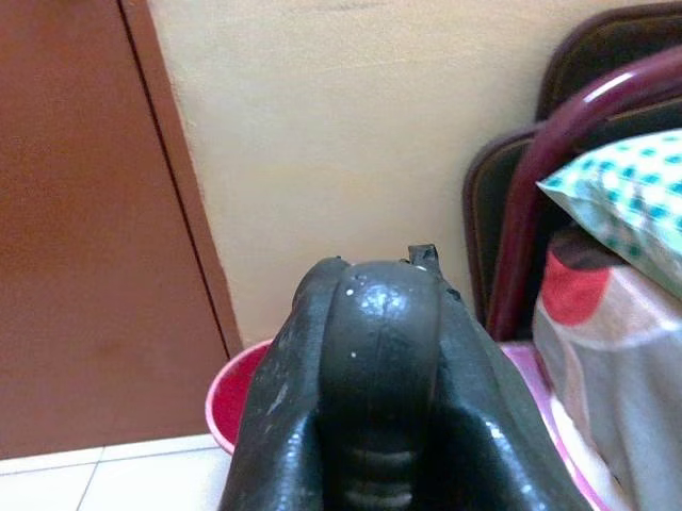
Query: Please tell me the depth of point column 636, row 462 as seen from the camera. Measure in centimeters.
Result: about 42.6 centimeters
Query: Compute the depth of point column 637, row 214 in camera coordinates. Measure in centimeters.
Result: about 42.8 centimeters
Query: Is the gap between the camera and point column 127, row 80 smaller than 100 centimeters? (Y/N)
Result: Y
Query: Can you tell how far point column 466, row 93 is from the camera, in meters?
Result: about 0.627 meters
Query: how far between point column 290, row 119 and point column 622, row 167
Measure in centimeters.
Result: about 43.1 centimeters
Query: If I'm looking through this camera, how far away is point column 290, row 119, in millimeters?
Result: about 640 millimeters
